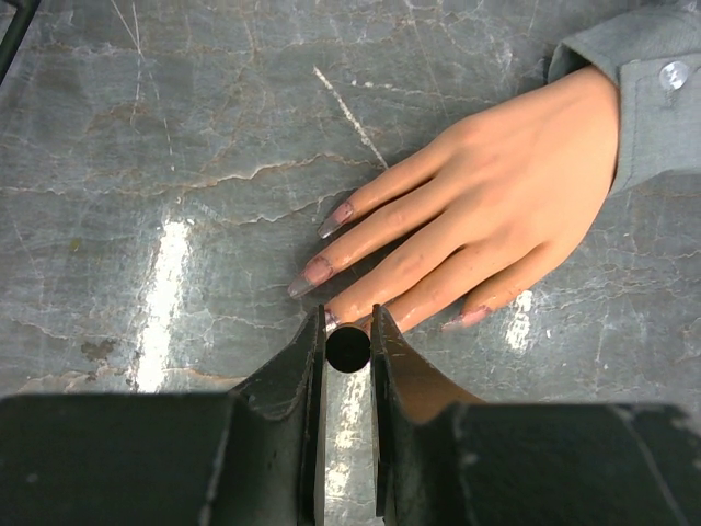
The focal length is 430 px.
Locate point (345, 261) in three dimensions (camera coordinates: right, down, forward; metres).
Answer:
(-0.005, -0.001, 0.194)

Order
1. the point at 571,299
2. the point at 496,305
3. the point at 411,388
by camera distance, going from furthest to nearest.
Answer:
the point at 571,299 → the point at 496,305 → the point at 411,388

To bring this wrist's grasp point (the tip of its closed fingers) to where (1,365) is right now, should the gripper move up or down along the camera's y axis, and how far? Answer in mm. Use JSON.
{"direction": "down", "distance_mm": 24}

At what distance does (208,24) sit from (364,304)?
0.465 ft

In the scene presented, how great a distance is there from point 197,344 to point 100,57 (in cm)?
13.1

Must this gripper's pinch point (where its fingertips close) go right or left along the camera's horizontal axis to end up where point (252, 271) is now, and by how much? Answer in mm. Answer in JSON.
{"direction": "left", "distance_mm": 47}

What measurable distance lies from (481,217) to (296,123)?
0.10 m

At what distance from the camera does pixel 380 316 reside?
13.6cm

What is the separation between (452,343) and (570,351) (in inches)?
2.86

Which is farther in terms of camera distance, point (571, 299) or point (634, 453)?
point (571, 299)

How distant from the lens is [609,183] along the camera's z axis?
20.6 cm

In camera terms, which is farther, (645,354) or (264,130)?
(645,354)

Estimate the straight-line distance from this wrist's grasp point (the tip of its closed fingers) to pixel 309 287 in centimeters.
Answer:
5.3

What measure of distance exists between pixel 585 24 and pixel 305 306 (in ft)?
0.69

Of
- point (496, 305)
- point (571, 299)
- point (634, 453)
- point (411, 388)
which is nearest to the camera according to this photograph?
point (634, 453)

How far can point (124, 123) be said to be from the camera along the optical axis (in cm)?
18.4

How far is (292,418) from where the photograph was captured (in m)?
0.06

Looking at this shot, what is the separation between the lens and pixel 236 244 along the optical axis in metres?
0.20

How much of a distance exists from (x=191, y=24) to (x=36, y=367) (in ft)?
0.54

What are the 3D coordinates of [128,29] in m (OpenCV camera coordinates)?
(-0.098, -0.101, 0.182)

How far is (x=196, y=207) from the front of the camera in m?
0.19

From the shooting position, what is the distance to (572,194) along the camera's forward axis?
0.645 feet

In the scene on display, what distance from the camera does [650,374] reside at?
0.26 metres

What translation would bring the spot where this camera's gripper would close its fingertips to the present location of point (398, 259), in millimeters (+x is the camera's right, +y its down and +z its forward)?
(20, -21, 41)

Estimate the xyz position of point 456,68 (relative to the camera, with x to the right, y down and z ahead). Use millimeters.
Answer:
(50, -99, 215)

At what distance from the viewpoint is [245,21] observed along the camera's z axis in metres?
0.19

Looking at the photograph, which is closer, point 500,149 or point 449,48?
point 500,149
